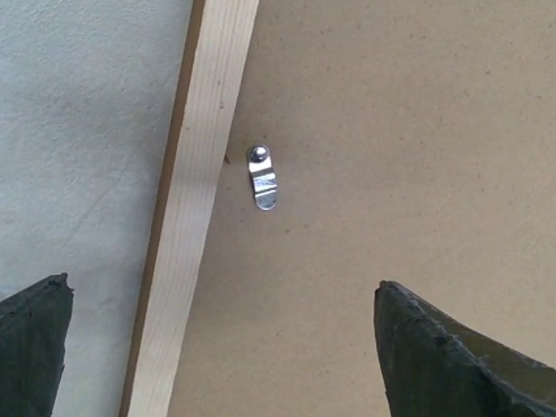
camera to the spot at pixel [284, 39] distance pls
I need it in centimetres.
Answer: 17.9 centimetres
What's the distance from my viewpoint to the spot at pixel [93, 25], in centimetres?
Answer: 16.2 centimetres
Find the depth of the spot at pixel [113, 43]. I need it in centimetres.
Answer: 16.6 centimetres
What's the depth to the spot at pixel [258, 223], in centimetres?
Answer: 20.7 centimetres
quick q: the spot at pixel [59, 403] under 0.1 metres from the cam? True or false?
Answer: False
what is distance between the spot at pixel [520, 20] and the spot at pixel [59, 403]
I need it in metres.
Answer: 0.226 metres
